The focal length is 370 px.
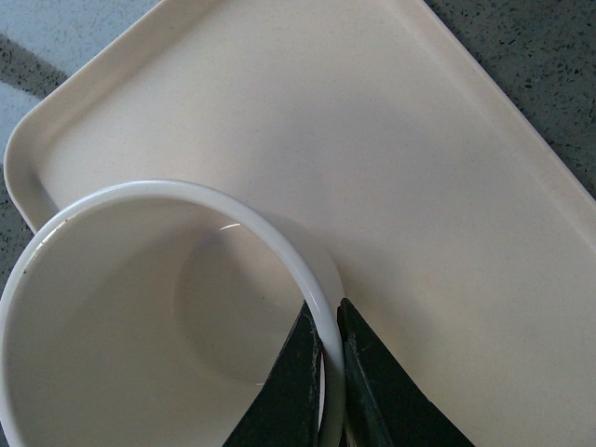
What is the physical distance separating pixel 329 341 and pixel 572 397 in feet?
0.512

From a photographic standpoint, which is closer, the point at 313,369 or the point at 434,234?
the point at 313,369

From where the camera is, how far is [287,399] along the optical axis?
2.55 inches

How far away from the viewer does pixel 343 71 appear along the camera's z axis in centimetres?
18.5

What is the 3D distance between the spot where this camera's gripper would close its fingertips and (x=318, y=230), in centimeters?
8.4

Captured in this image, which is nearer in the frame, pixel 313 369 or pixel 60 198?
pixel 313 369

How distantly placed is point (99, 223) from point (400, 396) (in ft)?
0.282

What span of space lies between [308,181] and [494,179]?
0.292 ft

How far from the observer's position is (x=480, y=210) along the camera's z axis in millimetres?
176

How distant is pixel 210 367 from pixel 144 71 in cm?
15.5

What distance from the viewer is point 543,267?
172 millimetres

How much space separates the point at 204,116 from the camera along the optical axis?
0.623 ft

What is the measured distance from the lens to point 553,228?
0.567 feet

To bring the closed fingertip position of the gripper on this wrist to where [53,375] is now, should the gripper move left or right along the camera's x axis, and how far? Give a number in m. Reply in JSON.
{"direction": "left", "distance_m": 0.078}

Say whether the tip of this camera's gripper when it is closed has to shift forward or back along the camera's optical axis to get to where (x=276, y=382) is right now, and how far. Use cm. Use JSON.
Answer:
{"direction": "back", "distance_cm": 3.2}

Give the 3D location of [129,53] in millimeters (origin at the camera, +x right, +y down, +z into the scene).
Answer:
(-87, -90, 190)

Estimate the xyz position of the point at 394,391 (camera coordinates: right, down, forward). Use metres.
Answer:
(0.017, 0.030, 0.067)

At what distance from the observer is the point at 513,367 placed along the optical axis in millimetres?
171

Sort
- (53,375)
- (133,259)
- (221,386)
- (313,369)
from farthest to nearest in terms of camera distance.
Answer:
(221,386) > (133,259) > (53,375) > (313,369)

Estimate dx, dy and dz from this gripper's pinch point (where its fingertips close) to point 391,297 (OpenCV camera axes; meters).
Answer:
(0.037, 0.011, 0.076)

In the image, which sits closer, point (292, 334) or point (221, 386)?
point (292, 334)

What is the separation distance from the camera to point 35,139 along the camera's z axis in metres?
0.194

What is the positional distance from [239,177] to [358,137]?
0.205 ft

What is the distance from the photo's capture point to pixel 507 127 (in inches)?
6.92

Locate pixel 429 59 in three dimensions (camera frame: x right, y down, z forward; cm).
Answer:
(6.5, -8.3, 18.1)

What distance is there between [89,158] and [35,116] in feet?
0.111

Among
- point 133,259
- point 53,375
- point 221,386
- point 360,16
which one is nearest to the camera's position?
point 53,375
